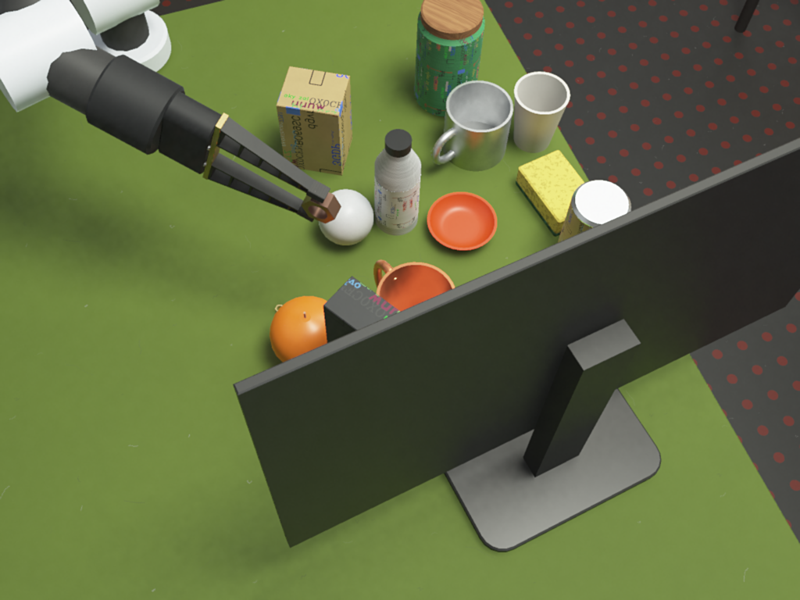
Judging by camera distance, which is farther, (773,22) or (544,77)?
(773,22)

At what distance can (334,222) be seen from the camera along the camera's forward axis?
42.25 inches

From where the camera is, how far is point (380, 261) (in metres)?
1.006

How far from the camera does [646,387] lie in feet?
3.405

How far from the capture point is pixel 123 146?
1.191m

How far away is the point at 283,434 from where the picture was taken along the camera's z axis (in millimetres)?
626

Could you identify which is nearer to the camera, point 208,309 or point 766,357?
point 208,309

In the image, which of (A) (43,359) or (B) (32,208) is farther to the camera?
(B) (32,208)

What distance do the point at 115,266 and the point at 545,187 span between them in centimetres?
53.1

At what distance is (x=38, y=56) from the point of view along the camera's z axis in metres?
0.844

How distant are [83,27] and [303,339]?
1.226 ft

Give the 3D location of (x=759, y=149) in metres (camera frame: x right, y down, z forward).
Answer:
(0.819, -0.343, 2.093)

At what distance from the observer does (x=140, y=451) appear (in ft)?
3.249

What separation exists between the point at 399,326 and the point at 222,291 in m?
0.559

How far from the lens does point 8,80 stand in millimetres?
836

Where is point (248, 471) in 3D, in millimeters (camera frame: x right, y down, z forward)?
(-162, 183, 982)

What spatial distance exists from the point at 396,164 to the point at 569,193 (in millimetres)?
236

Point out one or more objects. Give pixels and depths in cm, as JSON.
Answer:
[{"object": "sponge", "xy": [549, 187], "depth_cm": 112.9}, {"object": "nut", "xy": [322, 209], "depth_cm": 92.8}]
